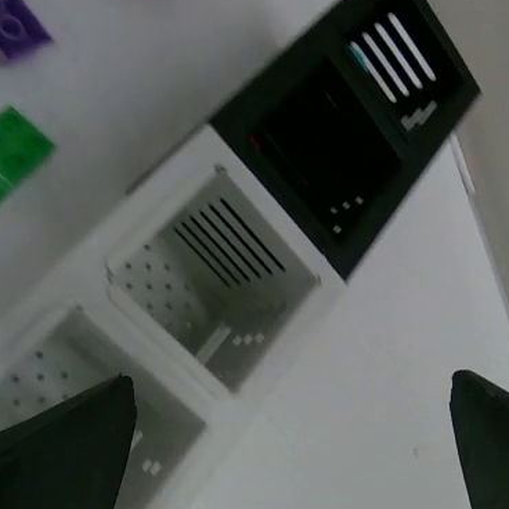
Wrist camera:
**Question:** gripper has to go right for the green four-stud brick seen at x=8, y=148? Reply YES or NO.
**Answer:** NO.

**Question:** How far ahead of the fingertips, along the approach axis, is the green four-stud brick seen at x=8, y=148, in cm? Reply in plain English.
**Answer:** Projected onto the approach axis, the distance from the fingertips to the green four-stud brick seen at x=8, y=148 comes to 18.4 centimetres.

